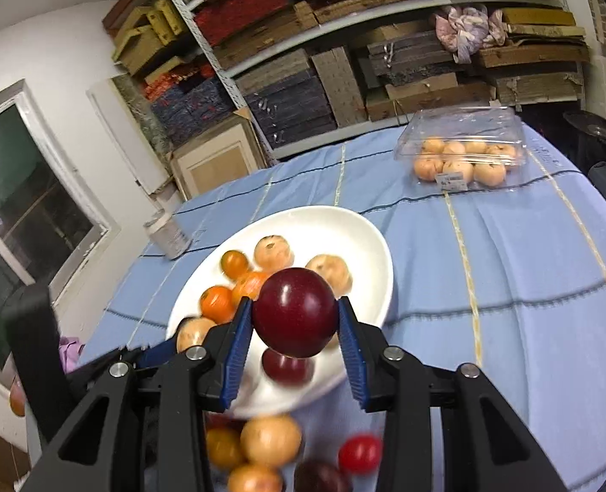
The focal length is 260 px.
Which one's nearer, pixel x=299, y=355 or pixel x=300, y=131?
It's pixel x=299, y=355.
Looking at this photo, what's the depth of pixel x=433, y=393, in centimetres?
Roughly 6.3 cm.
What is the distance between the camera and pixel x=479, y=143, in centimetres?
Approximately 26.0 cm.
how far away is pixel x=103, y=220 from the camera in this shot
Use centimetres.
Roughly 115.9 cm.
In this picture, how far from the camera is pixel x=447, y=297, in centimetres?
Around 20.1 cm.
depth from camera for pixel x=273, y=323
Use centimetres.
I'd estimate 10.3 cm.
